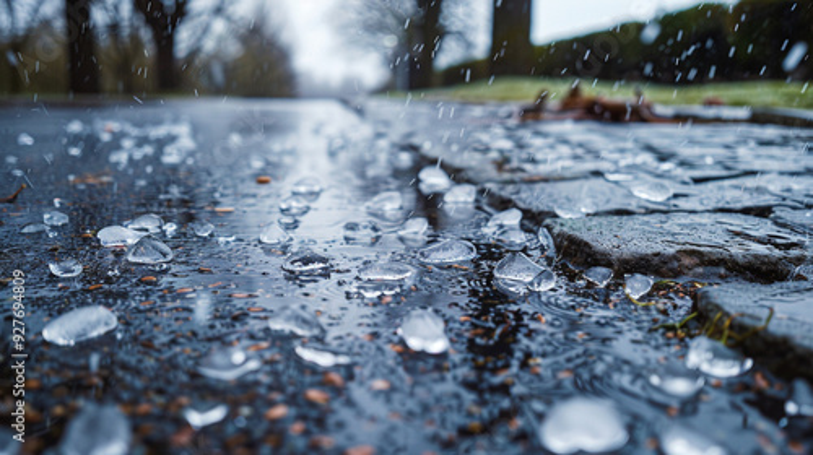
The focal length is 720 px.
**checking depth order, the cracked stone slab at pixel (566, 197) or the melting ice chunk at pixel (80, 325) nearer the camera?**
the melting ice chunk

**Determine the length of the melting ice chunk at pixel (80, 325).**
approx. 29 millimeters

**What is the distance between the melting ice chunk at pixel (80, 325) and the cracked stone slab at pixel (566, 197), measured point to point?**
approx. 308 millimeters

